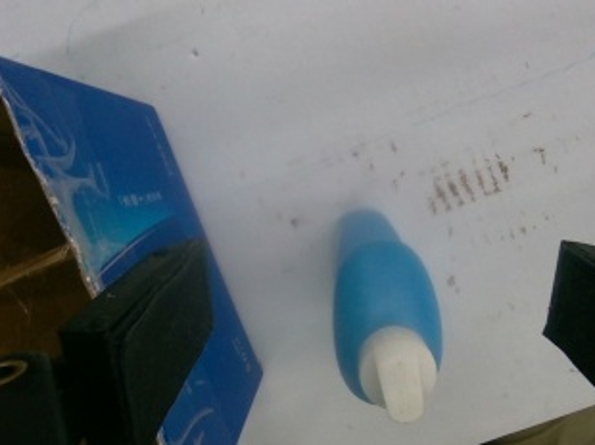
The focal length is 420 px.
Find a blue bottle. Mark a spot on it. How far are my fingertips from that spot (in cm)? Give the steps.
Where the fingertips would meet: pixel (373, 258), depth ≈ 11.4 cm
Blue bottle: pixel (386, 311), depth ≈ 19.3 cm
Forward = object depth - fingertip depth = 19.3 - 11.4 = 7.9 cm
Right of the fingertips ≈ 1.3 cm
Down from the fingertips ≈ 3.0 cm
Straight-line distance = √(forward² + right² + down²) = √(7.9² + 1.3² + 3.0²) = 8.5 cm
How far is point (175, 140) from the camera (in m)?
0.339
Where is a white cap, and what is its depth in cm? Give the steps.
Location: (398, 365)
Edge pixels: (381, 406), (412, 332)
Apparent span = √((412 - 381)² + (406 - 332)²) = 80 px
Real span ≈ 3.3 cm
Distance = focal length · real span / apparent span = 420 · 3.3 / 80 = 17.3 cm
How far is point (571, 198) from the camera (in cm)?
35.4
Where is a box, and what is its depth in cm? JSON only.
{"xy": [58, 194], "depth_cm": 18.2}
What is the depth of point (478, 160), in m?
0.347
